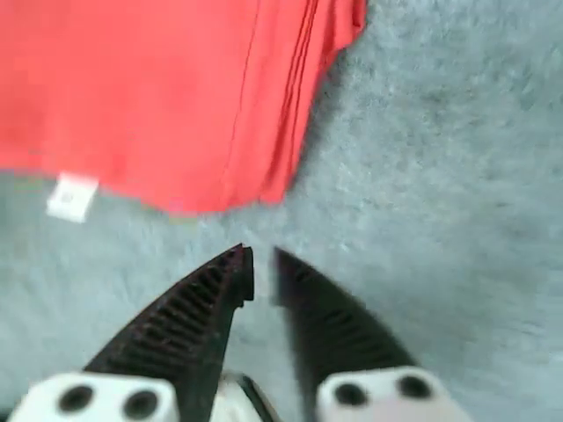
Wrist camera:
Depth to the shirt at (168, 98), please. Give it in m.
0.183 metres
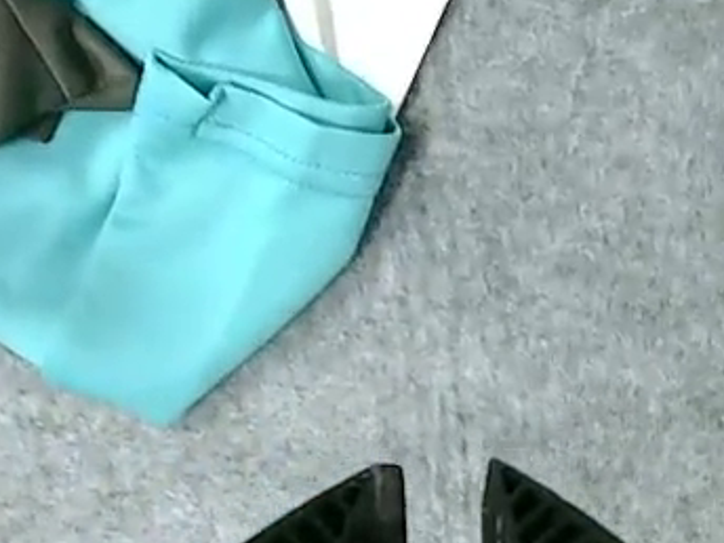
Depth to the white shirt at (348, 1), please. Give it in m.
0.278 metres
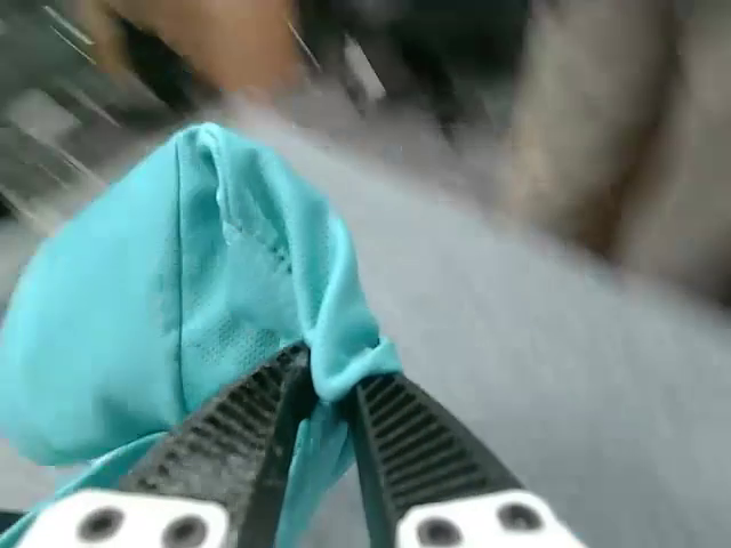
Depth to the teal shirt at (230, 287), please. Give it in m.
0.151 metres
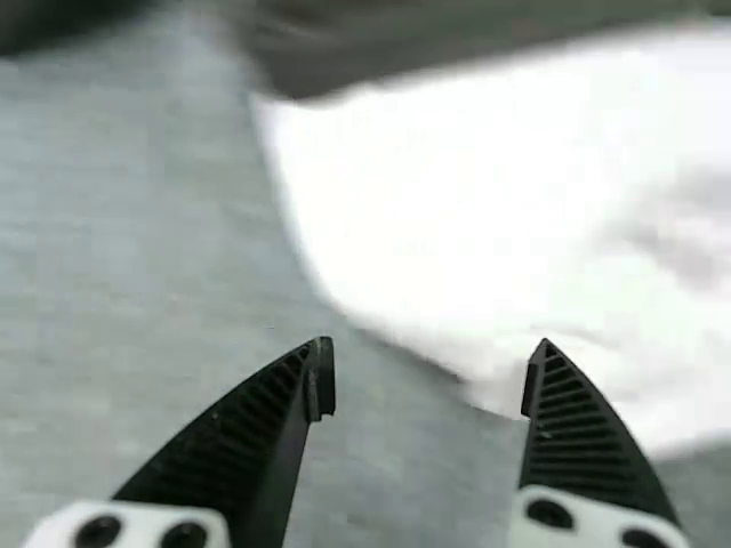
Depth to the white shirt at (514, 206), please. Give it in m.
0.156 metres
